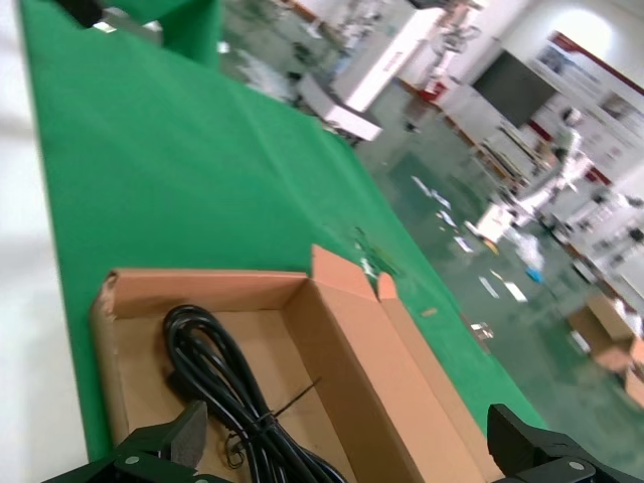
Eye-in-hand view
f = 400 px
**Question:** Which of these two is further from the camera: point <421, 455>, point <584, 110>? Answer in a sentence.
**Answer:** Point <584, 110> lies farther out.

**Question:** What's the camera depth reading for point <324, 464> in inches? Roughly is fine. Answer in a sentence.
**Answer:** The depth is 10 inches.

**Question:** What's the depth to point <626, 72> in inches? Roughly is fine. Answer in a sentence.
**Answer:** The depth is 201 inches.

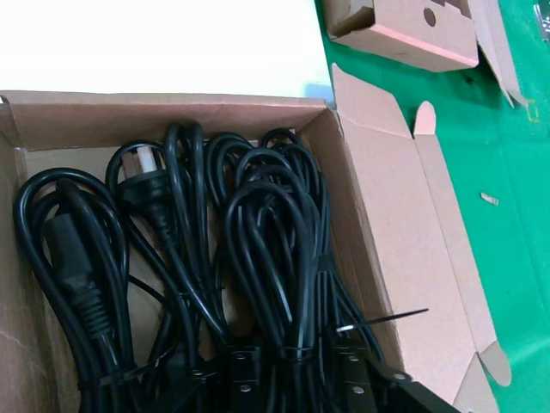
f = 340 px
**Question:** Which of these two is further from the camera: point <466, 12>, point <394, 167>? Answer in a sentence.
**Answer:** Point <466, 12> lies farther out.

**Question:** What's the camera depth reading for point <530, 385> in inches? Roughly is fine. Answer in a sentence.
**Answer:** The depth is 15 inches.

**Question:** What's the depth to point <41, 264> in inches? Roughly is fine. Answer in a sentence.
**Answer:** The depth is 6 inches.

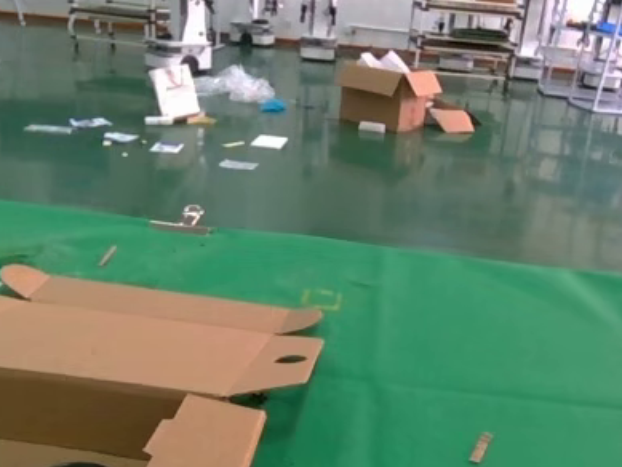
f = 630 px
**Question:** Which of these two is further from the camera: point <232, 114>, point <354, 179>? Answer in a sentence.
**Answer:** Point <232, 114> lies farther out.

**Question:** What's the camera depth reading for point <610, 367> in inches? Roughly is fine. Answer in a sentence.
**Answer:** The depth is 21 inches.

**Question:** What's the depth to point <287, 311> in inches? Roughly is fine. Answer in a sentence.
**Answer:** The depth is 24 inches.

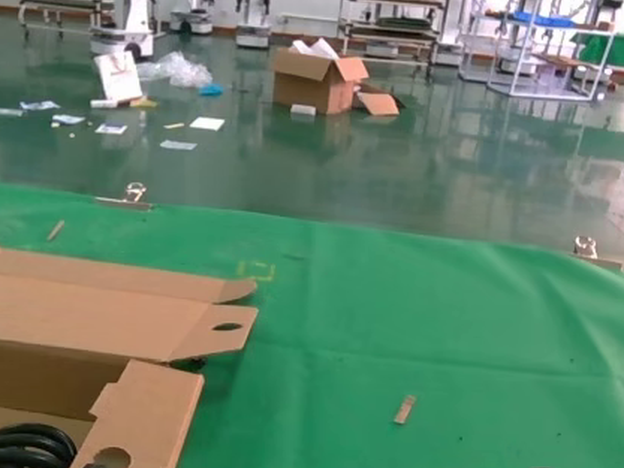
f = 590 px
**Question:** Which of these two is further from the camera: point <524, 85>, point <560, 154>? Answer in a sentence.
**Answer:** Point <524, 85> lies farther out.

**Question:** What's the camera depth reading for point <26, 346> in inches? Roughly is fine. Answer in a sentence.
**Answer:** The depth is 15 inches.

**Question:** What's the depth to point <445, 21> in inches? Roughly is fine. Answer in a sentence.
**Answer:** The depth is 221 inches.

